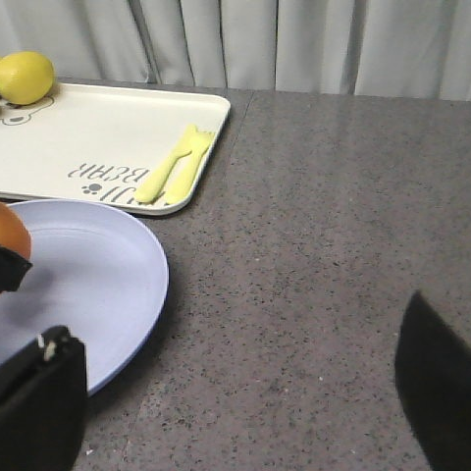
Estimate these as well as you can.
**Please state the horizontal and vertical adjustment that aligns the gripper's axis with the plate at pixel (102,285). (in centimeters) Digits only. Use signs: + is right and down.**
(-10.6, 11.3)

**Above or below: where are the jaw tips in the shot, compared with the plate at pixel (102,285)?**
below

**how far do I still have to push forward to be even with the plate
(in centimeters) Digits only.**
25.2

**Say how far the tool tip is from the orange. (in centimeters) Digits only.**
28.0

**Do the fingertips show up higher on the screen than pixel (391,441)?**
yes

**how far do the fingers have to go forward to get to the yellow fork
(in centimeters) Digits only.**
42.8

